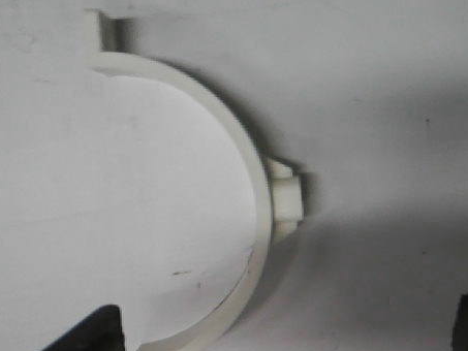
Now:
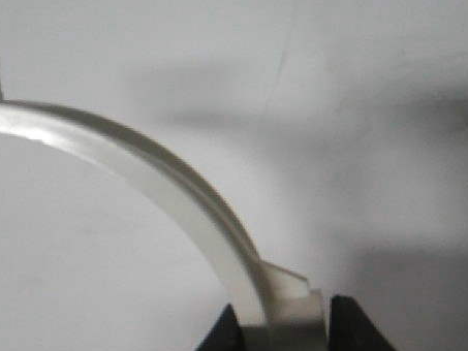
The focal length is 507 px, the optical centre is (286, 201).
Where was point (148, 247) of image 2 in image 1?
out of view
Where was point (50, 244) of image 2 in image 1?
out of view
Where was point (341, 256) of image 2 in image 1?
out of view
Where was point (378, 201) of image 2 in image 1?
out of view
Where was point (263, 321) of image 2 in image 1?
moved
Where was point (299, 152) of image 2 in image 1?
out of view
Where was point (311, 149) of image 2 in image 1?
out of view
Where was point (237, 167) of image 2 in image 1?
out of view
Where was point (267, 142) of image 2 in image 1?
out of view
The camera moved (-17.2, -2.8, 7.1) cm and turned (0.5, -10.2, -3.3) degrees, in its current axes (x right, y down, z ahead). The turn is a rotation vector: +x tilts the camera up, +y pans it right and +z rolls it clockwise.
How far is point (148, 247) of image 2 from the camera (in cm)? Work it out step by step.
Match in image 1: out of view, so can't triangulate
Estimated depth: about 18.2 cm
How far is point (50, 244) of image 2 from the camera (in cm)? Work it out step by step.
Match in image 1: out of view, so can't triangulate
Estimated depth: about 18.9 cm
